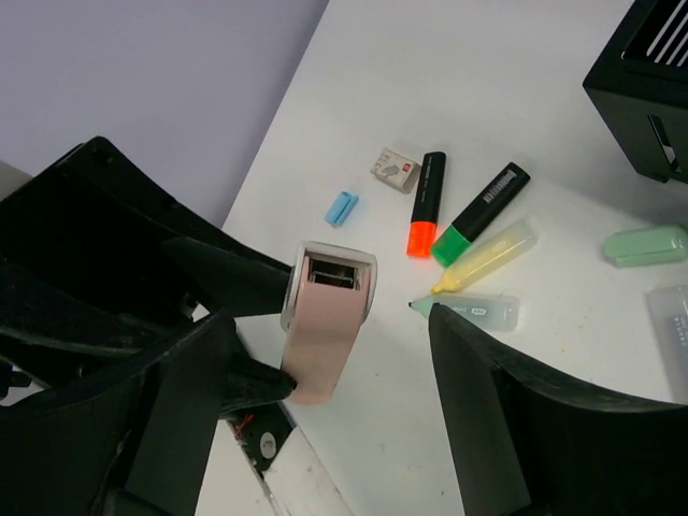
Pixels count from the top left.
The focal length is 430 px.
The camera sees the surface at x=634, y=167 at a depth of 0.29 metres.
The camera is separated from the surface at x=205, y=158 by 0.67 metres.
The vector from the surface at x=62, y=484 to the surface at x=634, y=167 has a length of 0.34 metres.
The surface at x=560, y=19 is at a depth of 0.36 metres.
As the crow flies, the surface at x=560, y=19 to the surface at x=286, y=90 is 0.41 metres.
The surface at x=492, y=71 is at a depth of 0.40 metres.
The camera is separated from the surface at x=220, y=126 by 0.66 metres.
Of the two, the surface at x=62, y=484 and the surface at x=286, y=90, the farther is the surface at x=286, y=90.
